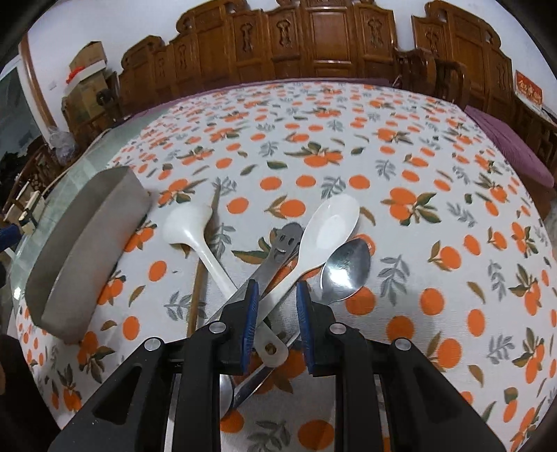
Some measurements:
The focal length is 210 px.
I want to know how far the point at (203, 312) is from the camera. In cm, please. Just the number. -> 13.7
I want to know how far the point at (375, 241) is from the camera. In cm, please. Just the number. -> 15.1
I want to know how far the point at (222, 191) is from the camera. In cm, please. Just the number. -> 21.3
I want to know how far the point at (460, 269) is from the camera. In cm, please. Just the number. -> 12.1
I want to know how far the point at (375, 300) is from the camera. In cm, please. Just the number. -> 12.4
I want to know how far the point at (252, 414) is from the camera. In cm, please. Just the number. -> 9.2
